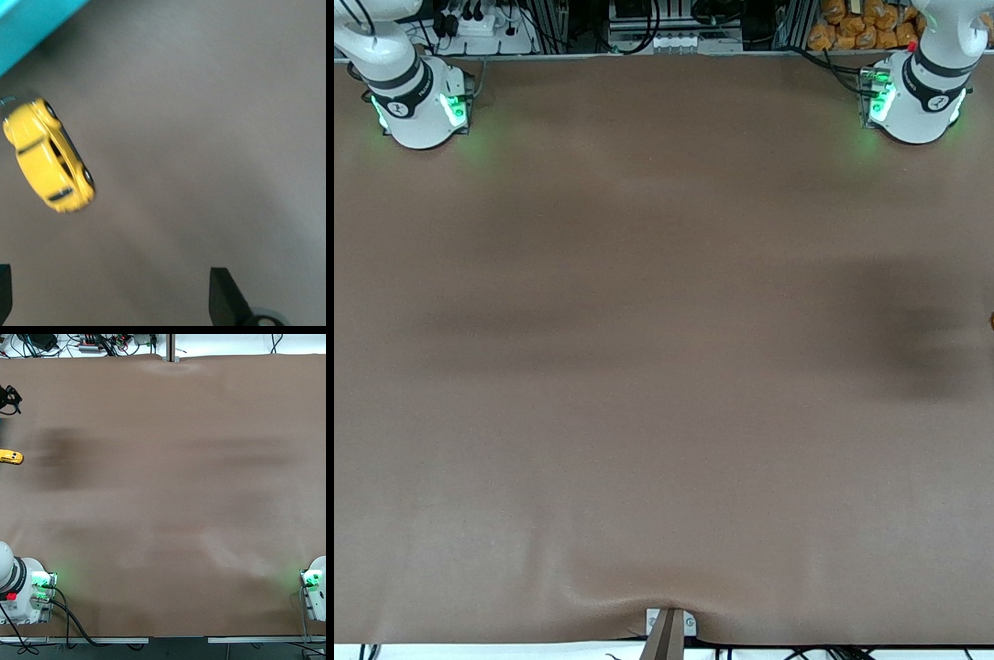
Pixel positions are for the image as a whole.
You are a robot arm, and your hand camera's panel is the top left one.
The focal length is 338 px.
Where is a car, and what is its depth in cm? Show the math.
Location: (49, 155)
Edges: (18, 106), (77, 209)
Apparent size = sqrt((77 - 18)^2 + (209 - 106)^2) = 119 px
Physical size ≈ 10.7 cm
Distance = focal length * physical size / apparent size = 338 * 10.7 / 119 = 30.4 cm
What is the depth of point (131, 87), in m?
0.301
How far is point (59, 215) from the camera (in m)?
0.335
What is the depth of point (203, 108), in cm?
29.6
